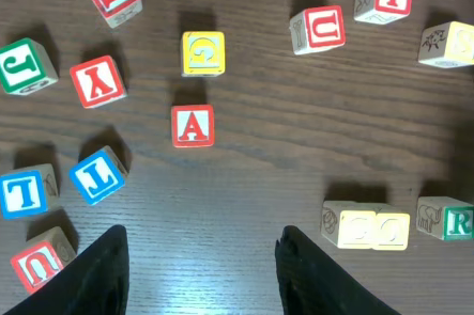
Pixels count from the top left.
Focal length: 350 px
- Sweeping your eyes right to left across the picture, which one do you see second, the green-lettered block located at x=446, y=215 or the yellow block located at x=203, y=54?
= the yellow block
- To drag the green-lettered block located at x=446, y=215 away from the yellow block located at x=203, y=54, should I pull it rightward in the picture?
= yes
